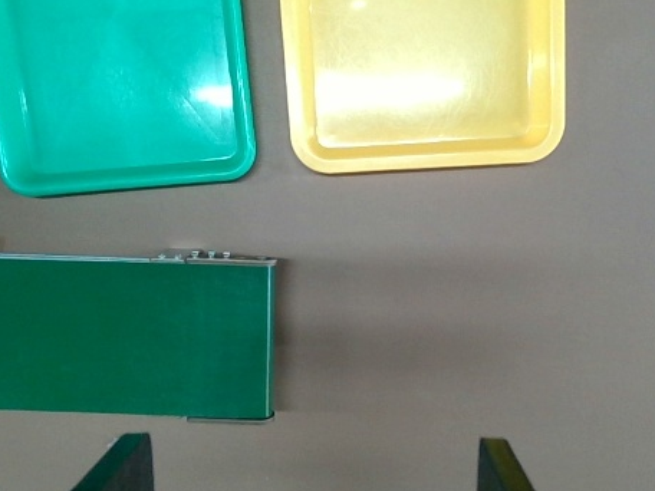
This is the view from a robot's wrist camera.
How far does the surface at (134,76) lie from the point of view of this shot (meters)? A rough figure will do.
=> About 0.56 m.
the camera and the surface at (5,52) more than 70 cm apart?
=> no
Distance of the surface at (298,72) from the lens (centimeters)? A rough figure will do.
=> Roughly 53 cm from the viewpoint.
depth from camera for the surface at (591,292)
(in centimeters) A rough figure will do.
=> The depth is 57 cm.
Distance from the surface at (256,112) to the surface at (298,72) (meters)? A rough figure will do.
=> My estimate is 0.06 m.
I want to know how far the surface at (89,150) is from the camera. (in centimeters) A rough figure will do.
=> Estimated at 57 cm.
